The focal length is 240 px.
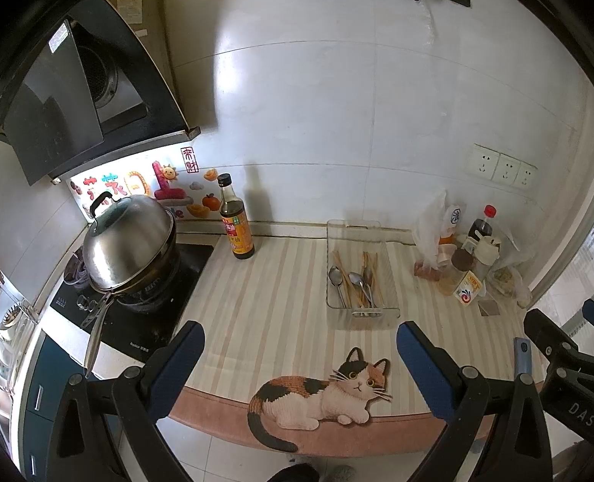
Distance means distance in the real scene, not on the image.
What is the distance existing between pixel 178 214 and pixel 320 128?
535 mm

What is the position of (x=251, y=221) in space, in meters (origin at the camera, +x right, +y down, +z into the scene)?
(-0.138, -0.059, 0.698)

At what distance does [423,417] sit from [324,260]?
462 mm

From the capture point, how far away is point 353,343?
44.9 cm

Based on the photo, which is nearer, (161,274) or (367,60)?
(367,60)

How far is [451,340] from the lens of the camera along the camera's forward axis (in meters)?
0.420

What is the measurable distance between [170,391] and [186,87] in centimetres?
58.7

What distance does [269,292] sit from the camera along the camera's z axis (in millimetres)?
558

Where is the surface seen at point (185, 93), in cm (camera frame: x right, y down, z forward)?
(-26.3, -35.5, 43.0)

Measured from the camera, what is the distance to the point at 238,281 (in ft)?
1.932

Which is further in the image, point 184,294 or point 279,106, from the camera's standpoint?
point 184,294

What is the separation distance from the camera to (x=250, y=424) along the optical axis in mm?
333

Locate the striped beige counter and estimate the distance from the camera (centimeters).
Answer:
(282, 300), 54.0 centimeters

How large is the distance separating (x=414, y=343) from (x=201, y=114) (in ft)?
1.937

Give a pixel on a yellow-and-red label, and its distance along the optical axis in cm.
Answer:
[235, 220], 55.1 cm

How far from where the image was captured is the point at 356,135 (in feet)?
1.553

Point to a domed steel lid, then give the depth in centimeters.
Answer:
(129, 243), 42.3 centimeters

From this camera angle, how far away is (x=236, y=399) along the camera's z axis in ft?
1.214

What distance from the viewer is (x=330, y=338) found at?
0.462 metres

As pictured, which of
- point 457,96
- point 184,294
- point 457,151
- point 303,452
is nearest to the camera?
point 303,452

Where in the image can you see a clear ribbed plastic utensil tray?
(361, 274)

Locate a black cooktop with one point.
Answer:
[145, 312]
